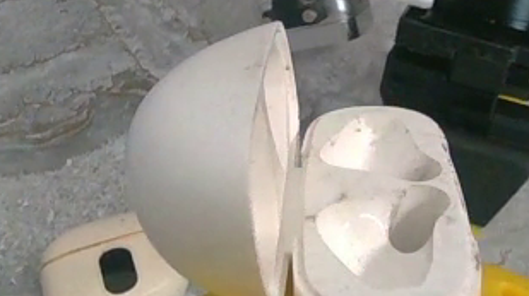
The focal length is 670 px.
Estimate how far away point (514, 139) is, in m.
0.232
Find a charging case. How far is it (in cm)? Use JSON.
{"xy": [351, 211], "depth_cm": 7.2}
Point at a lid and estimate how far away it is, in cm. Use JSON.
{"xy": [211, 151], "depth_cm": 6.5}
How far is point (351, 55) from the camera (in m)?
0.405
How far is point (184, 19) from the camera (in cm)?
40.0
